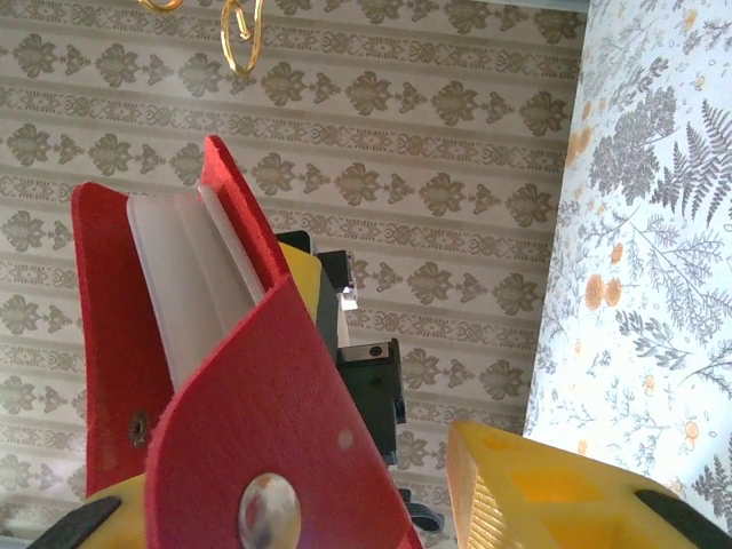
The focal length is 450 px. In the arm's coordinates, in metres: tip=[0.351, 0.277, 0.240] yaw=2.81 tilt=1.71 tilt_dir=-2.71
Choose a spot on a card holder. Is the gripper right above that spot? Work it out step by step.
Card holder: pixel (291, 416)
Where the gripper would land: (375, 444)
Offset right in the image ≈ 0.002 m
Offset up in the image ≈ -0.026 m, after correcting for the viewing angle (in raw pixels, the point is above the landing spot)
Image right, in the arm's axes = (cos(yaw), sin(yaw)) = (cos(2.81), sin(2.81)) = (-0.946, 0.326)
Image up, in the arm's axes = (-sin(yaw), cos(yaw)) = (-0.326, -0.946)
Move = offset right × image right + offset up × image up = 0.002 × (-0.946, 0.326) + (-0.026) × (-0.326, -0.946) = (0.007, 0.025) m
New position = tip + move = (0.351, 0.277) + (0.007, 0.025) = (0.358, 0.302) m
Length of the move = √(0.007² + 0.025²) = 0.026 m
Lined up (within 0.02 m)? 0.026 ≥ 0.02, so no
